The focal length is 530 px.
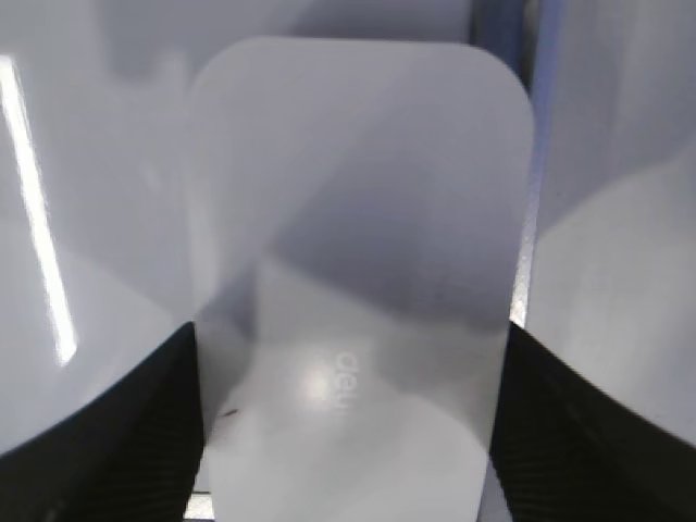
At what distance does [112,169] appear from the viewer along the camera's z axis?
138mm

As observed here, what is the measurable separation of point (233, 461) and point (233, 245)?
0.049 metres

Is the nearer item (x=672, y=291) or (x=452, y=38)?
(x=452, y=38)

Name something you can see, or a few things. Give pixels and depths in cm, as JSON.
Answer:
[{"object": "eraser", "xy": [359, 250], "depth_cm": 9.8}]

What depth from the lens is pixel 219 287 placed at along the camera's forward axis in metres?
0.100

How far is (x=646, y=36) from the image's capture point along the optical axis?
119 mm

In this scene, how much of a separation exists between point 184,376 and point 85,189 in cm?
6.9

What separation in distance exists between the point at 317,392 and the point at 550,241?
0.075 m

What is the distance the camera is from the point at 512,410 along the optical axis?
100 millimetres

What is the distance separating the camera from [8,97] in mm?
131

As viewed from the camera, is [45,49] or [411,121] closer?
[411,121]

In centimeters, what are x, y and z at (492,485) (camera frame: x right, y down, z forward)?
(4.2, 7.2, 15.8)

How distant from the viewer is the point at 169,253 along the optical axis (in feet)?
0.484

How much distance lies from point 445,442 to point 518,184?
0.055 meters

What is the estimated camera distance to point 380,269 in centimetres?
9.9

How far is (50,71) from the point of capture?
0.420 feet

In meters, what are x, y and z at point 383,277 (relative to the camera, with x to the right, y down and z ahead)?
(0.006, 0.007, 0.099)

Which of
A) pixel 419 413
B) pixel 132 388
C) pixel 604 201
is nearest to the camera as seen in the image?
pixel 132 388
